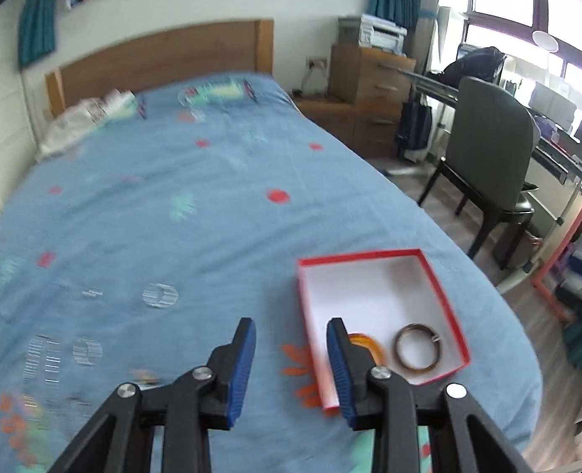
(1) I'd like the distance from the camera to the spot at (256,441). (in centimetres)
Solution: 21.3 centimeters or so.
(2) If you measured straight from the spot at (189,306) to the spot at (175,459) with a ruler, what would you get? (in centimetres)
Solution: 32.1 centimeters
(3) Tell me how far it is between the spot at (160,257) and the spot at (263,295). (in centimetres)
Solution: They're about 19.2 centimeters apart.
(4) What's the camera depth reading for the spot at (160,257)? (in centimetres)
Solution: 39.4 centimeters from the camera.
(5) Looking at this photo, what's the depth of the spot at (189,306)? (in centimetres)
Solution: I'd estimate 33.3 centimeters.
